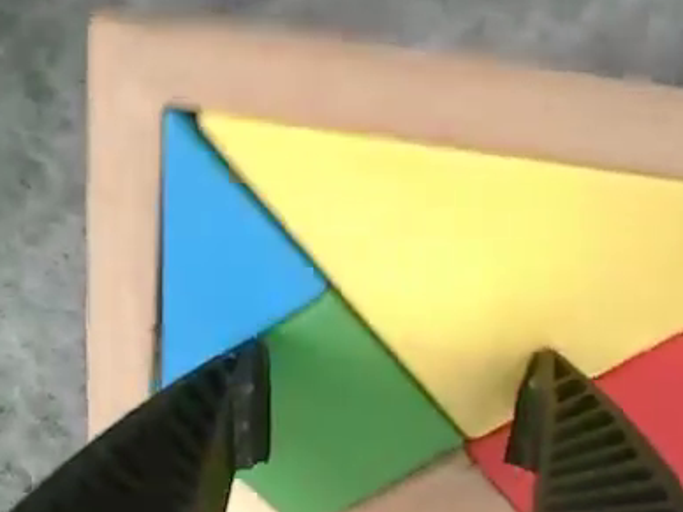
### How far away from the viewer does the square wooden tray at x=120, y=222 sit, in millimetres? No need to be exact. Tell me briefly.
Roughly 116 mm from the viewpoint.

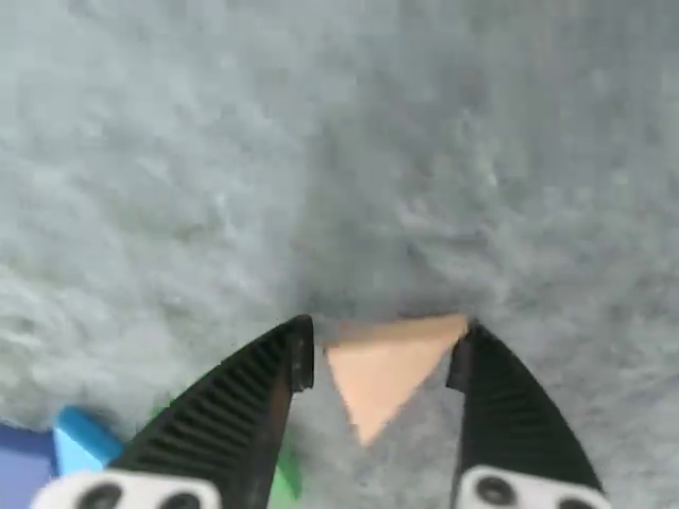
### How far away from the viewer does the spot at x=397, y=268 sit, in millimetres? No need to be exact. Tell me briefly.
Roughly 115 mm from the viewpoint.

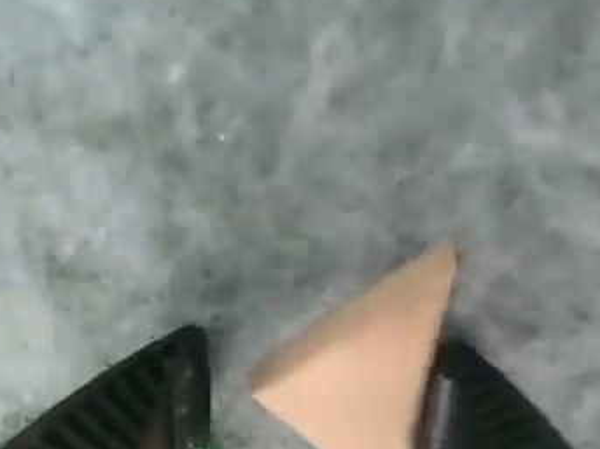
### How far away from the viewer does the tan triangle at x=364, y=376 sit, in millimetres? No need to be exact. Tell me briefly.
Roughly 110 mm from the viewpoint.

